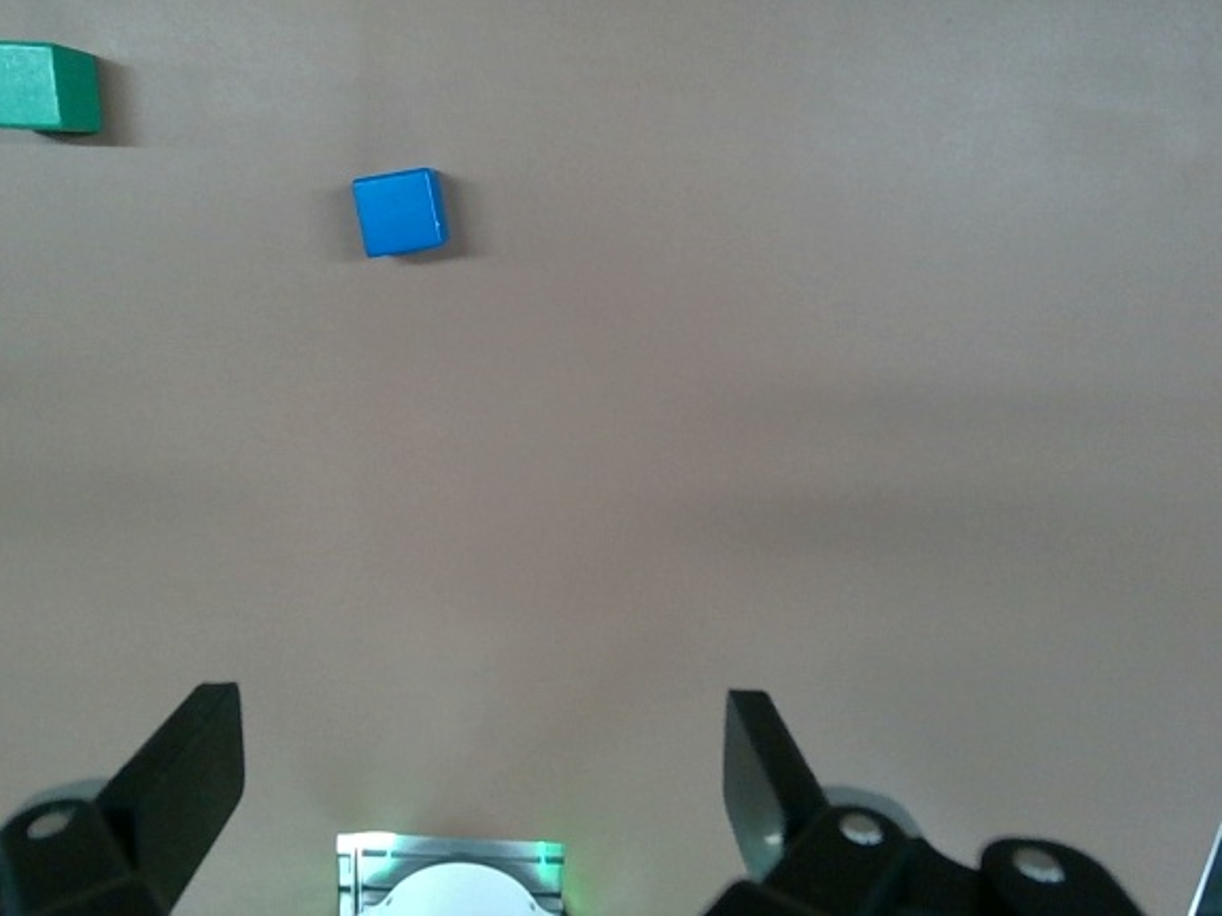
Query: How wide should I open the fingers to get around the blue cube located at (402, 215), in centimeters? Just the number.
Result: 5.3
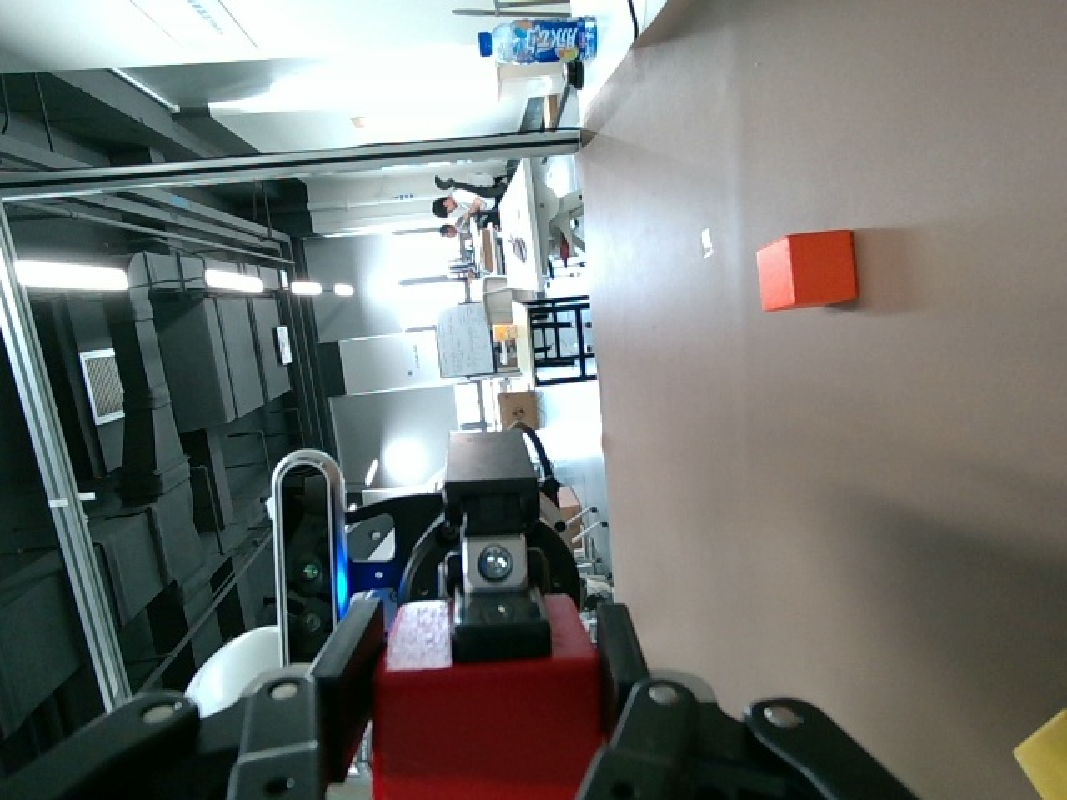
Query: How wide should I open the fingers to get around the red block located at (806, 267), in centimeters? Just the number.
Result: 6.7
